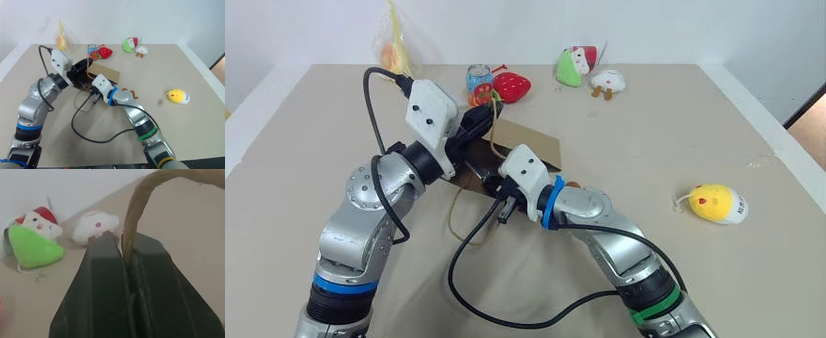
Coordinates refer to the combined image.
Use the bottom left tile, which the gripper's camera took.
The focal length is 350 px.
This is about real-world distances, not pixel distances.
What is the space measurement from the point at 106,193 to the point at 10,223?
0.958ft

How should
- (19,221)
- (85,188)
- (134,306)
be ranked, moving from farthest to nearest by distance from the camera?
(85,188) > (19,221) > (134,306)

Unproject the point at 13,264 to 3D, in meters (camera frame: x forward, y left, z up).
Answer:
(0.587, 0.172, -0.018)

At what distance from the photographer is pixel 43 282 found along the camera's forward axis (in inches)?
20.34

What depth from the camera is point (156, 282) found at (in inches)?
2.73

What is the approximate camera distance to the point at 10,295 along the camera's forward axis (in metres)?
0.50

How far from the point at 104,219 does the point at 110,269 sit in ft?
1.71

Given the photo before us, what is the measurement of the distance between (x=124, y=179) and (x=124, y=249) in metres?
0.78

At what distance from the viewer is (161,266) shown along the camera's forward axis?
74 mm

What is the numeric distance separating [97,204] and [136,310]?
0.71m

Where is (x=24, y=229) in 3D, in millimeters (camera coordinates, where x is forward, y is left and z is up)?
(547, 144, 38)

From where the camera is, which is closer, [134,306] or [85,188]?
[134,306]

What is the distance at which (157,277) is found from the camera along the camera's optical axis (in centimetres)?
7.1

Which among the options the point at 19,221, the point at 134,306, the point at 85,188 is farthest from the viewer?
the point at 85,188

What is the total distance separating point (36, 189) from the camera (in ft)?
2.15

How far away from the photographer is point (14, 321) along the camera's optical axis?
1.447 feet

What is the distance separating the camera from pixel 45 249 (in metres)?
0.54

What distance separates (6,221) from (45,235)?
4.34 inches

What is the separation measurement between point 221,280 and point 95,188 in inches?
16.90

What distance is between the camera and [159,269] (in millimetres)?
73

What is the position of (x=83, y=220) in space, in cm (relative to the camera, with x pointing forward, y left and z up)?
(59.1, 5.2, 5.8)
